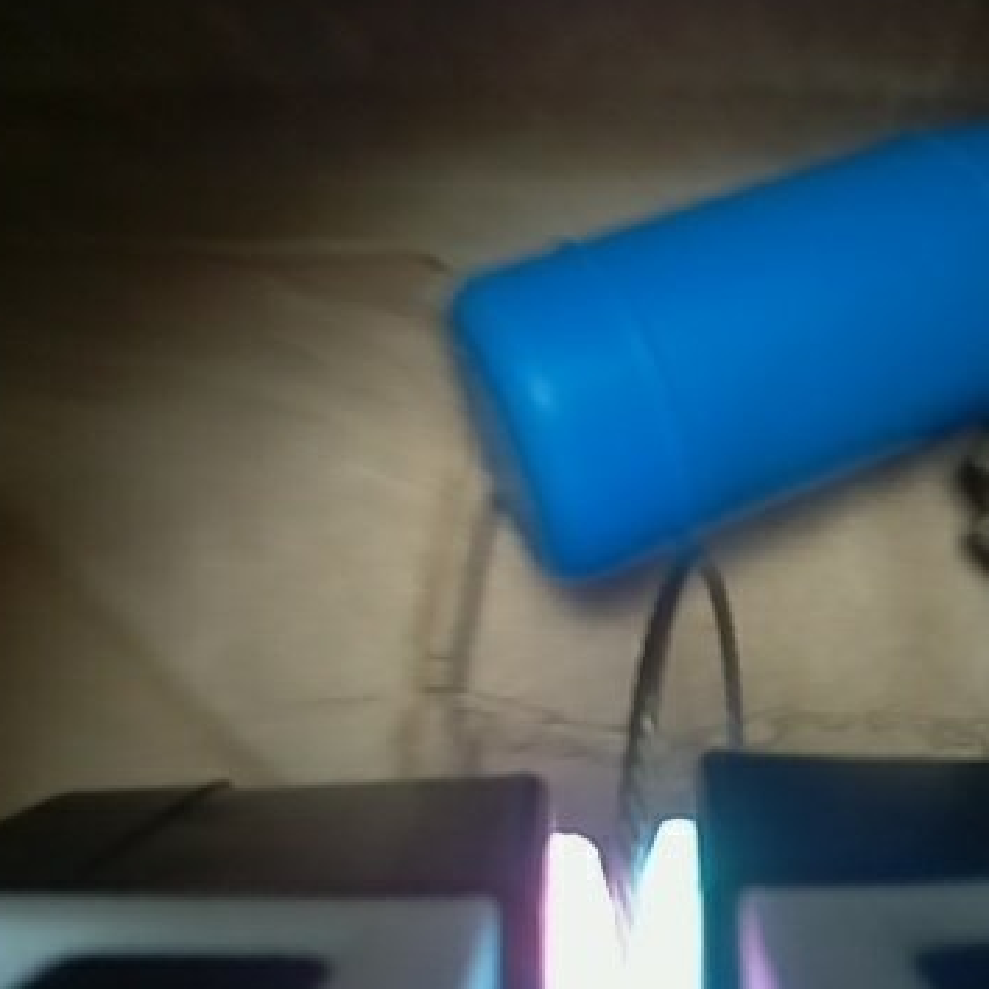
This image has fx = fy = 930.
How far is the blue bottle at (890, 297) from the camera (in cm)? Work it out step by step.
Real span: about 3.1 cm
Opposite edges: (845, 157), (936, 436)
Apparent span = sqrt((936 - 845)^2 + (436 - 157)^2) = 293 px
Distance from the camera = focal length * real span / apparent span = 930 * 3.1 / 293 = 9.8 cm
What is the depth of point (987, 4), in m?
0.108
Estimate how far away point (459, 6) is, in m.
0.104
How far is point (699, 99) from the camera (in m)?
0.114
